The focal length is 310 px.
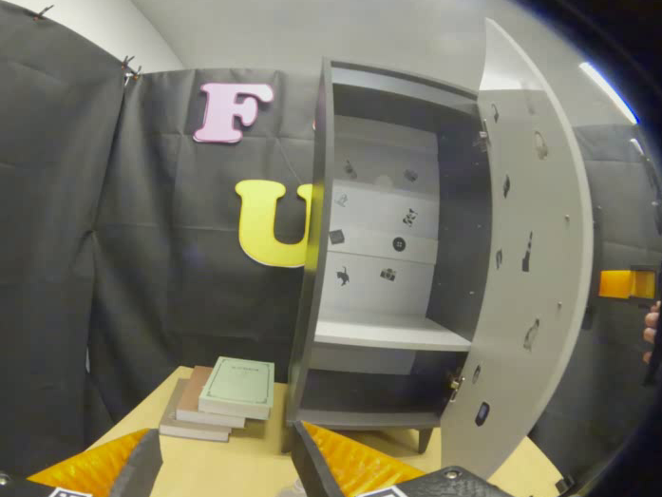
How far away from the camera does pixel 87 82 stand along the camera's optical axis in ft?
2.36

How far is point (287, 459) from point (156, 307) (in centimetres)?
70.6

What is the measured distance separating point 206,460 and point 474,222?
0.86 metres

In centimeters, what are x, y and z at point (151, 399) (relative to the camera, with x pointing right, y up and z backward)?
(-47.1, -48.3, -63.4)

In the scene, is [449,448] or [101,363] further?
[101,363]

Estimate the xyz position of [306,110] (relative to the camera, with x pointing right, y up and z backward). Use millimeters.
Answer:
(-53, 627, -1115)

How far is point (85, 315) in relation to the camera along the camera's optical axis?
735 millimetres

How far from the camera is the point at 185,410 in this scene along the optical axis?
54.3cm

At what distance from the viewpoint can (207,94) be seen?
3.382 ft

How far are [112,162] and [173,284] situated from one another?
583 millimetres

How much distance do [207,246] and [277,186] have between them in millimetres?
338

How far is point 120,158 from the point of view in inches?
34.52

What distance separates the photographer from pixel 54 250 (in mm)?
630

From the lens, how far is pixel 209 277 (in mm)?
933

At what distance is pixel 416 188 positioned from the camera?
0.90 m

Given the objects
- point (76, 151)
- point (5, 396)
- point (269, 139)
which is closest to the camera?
point (5, 396)

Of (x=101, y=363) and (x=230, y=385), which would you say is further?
(x=101, y=363)
